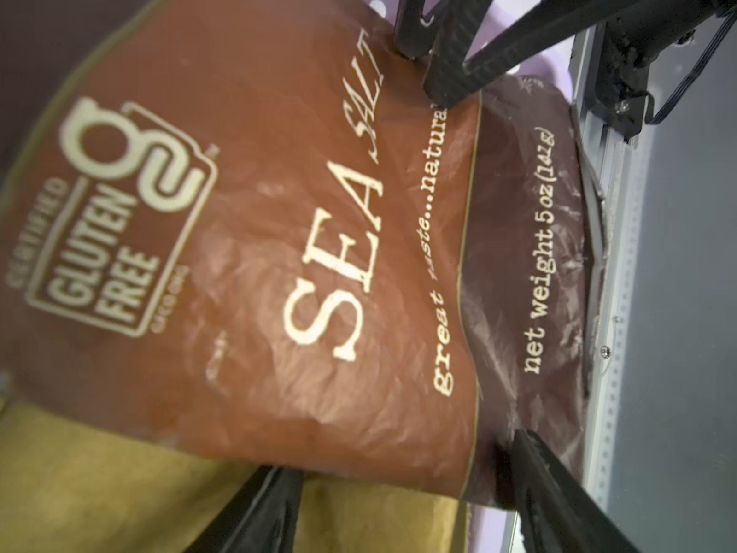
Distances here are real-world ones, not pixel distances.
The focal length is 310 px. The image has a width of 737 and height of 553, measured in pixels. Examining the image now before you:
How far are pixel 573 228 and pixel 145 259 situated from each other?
132 millimetres

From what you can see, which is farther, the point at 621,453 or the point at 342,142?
the point at 621,453

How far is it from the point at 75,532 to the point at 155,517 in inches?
0.55

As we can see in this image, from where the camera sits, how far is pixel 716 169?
1.128 feet

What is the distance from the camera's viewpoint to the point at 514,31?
9.3 cm

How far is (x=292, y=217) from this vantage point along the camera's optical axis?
2.61 inches

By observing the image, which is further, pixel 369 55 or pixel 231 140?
pixel 369 55

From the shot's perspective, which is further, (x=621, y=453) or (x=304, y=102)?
(x=621, y=453)

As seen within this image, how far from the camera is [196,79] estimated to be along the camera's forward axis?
0.210 feet

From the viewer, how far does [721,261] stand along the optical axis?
32.8cm

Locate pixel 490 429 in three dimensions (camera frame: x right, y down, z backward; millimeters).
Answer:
(39, 45, -95)

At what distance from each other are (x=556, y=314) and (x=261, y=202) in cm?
10.3

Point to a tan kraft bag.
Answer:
(76,479)

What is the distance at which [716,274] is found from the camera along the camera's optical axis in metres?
0.323

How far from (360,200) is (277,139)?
0.022 m

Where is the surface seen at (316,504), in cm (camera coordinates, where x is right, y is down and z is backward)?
(-1.6, 6.6, -9.7)

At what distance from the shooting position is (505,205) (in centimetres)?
11.5

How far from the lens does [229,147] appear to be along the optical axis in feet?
0.208
